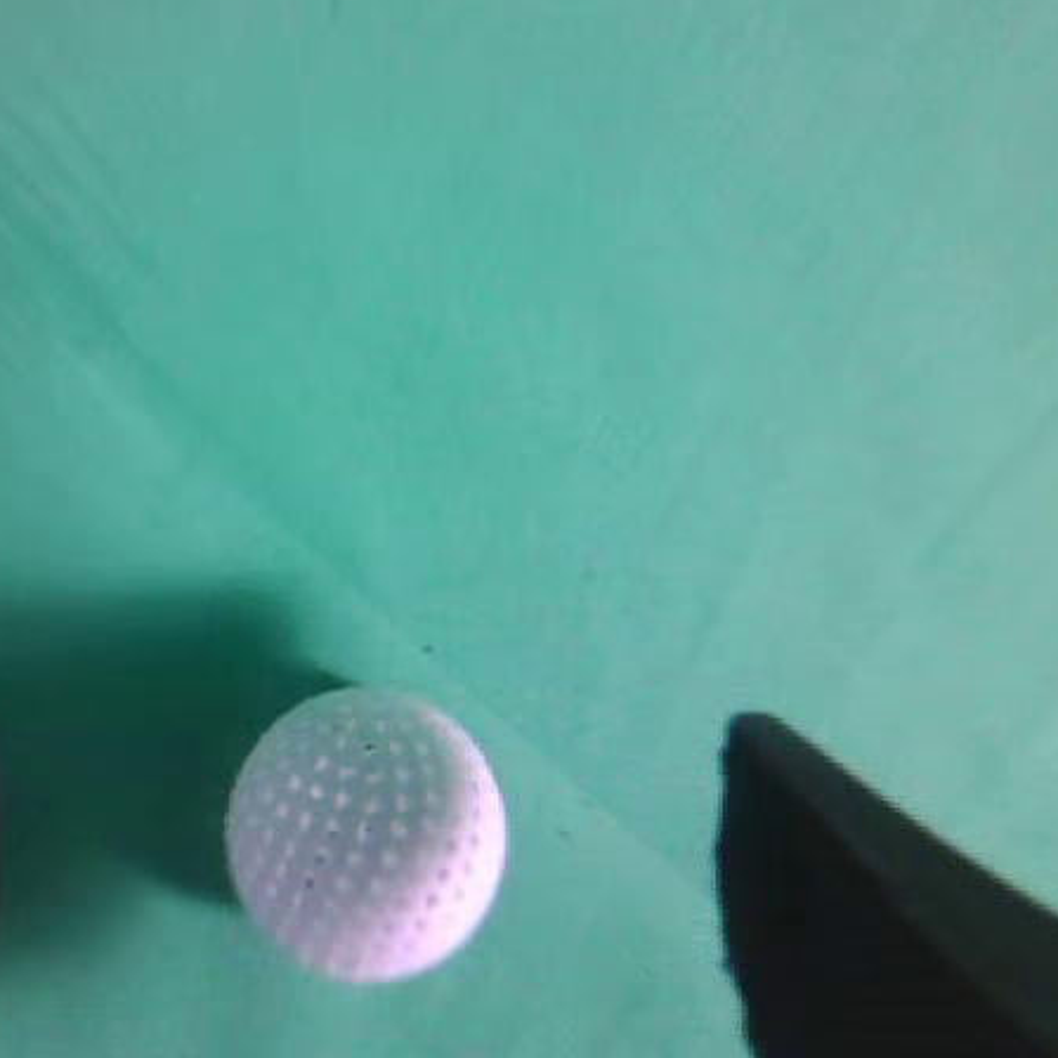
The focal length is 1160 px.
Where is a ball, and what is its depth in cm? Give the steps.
Location: (364, 823)
Endpoints: (227, 836), (506, 836)
Apparent size = 506 − 227 = 279 px
Physical size ≈ 4.1 cm
Depth = focal length × physical size ÷ apparent size = 1160 × 4.1 ÷ 279 = 17.0 cm
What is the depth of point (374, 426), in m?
0.195
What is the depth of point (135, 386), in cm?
19.7
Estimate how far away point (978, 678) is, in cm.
19.1
